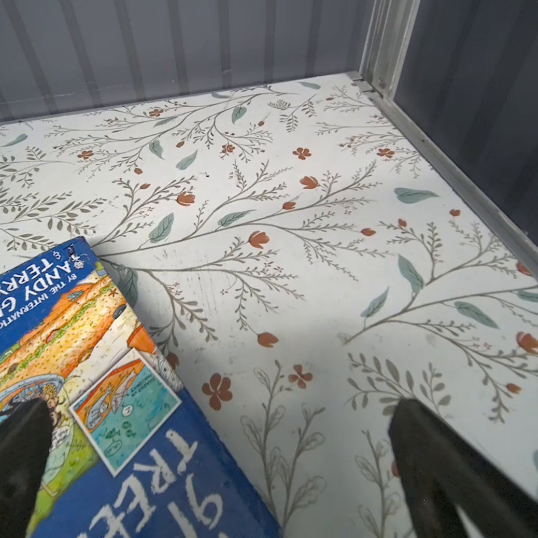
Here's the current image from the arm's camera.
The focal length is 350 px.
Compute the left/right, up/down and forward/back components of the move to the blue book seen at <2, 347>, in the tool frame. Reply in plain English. The TCP reaches the blue book seen at <2, 347> after a tool-frame translation of 4.6 in to the left, 2.1 in down and 3.0 in forward.
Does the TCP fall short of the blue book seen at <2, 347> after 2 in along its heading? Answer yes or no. Yes
